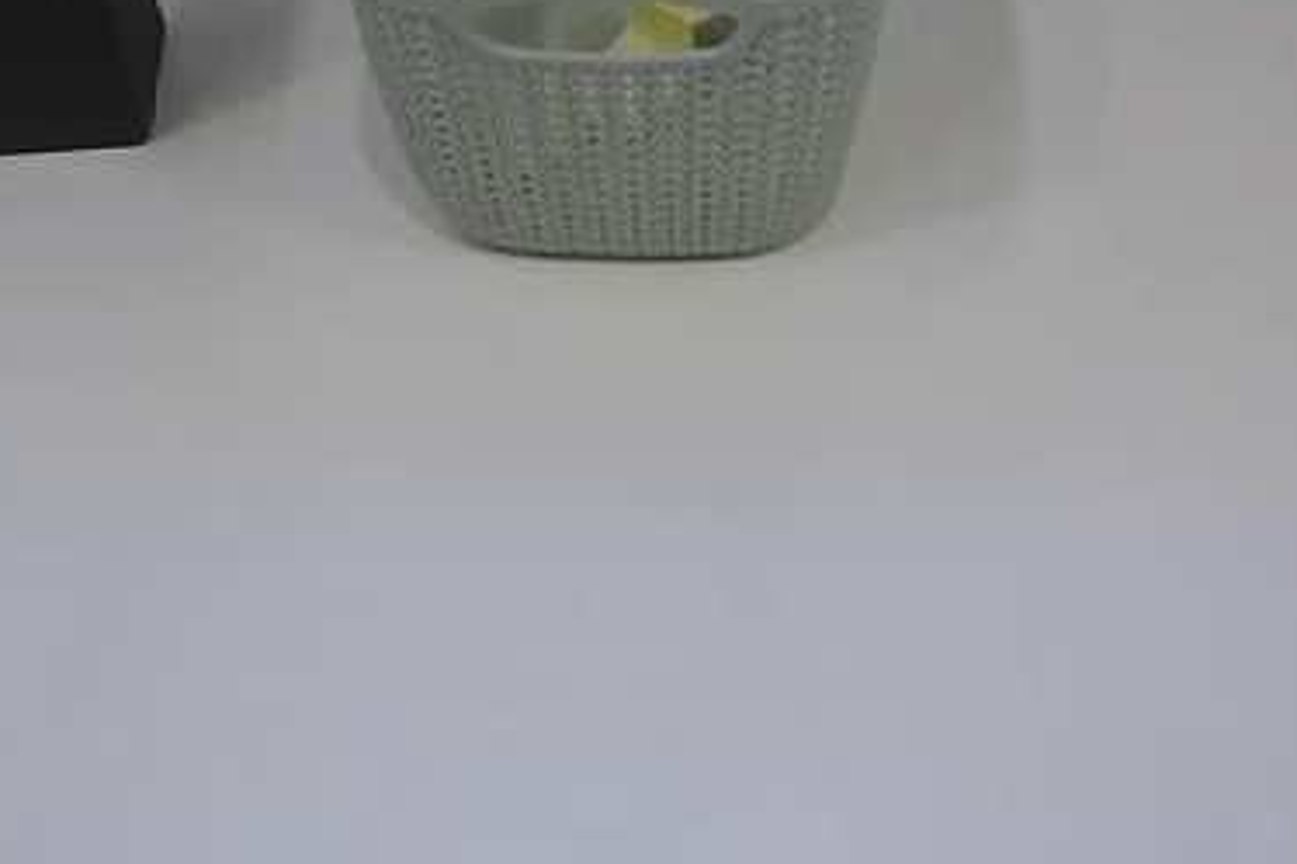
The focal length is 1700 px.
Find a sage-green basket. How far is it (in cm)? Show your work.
Position in the image: (615, 116)
Opposite edges: (379, 93), (865, 93)
Size in pixels = 865 - 379 = 486 px
Real size ≈ 13.7 cm
Distance = focal length * real size / size in pixels = 1700 * 13.7 / 486 = 47.9 cm
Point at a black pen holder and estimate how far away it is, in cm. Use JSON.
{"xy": [1, 29], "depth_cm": 52.0}
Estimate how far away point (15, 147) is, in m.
0.553
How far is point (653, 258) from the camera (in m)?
0.517
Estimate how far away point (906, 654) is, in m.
0.423
